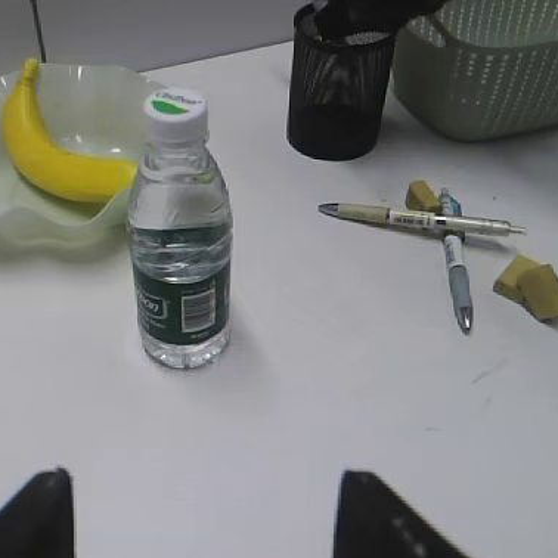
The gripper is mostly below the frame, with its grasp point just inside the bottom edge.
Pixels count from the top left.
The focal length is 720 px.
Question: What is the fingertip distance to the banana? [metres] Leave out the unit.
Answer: 0.449

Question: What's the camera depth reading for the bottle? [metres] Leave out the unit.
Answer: 0.370

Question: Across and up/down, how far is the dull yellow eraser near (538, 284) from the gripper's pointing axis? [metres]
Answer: right 0.216, down 0.064

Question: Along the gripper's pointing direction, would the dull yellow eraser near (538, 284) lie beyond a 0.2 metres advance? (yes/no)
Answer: Yes

